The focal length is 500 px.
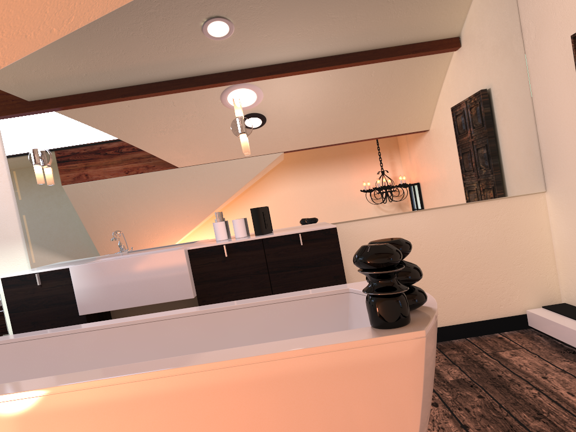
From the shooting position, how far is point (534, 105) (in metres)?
3.06

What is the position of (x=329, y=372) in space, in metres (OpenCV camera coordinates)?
(0.10, 0.32, 1.16)

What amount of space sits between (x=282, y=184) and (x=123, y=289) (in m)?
1.11

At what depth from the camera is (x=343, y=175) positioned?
3.07 meters

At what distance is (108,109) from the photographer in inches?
120

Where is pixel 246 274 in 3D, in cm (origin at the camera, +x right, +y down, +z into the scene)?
(-23, 21, 273)

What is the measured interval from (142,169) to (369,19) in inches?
65.8

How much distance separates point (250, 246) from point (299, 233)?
0.28 m

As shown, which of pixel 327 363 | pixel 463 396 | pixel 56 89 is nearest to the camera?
pixel 327 363

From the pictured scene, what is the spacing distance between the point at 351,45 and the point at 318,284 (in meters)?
1.49

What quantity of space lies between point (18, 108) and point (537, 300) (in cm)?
342

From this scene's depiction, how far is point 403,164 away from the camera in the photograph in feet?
10.1

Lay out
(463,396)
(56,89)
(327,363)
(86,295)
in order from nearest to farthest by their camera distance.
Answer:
(327,363)
(463,396)
(86,295)
(56,89)

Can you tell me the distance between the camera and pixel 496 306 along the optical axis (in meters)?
3.15

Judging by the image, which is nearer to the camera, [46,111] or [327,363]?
[327,363]

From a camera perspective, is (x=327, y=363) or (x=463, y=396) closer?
(x=327, y=363)

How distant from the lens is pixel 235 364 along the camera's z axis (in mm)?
1156

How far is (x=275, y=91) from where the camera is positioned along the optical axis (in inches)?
120

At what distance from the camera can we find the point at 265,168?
3.06m

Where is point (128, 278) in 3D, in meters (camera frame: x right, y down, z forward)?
(-0.85, 0.23, 2.64)

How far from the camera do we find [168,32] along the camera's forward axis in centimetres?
304

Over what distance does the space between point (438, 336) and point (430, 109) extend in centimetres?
142
